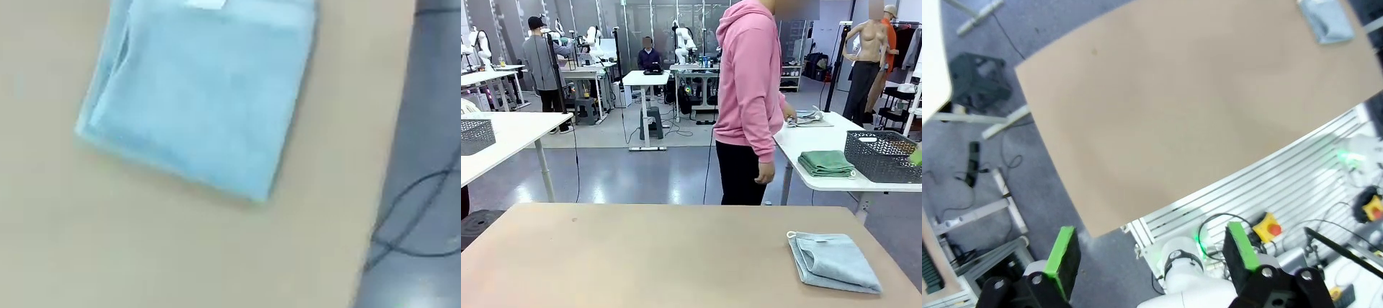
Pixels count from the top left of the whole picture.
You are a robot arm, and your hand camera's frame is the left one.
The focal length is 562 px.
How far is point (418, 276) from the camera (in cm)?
127.9
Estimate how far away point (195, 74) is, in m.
0.46
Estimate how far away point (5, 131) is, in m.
0.53
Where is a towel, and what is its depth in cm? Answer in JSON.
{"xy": [202, 72], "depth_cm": 46.1}
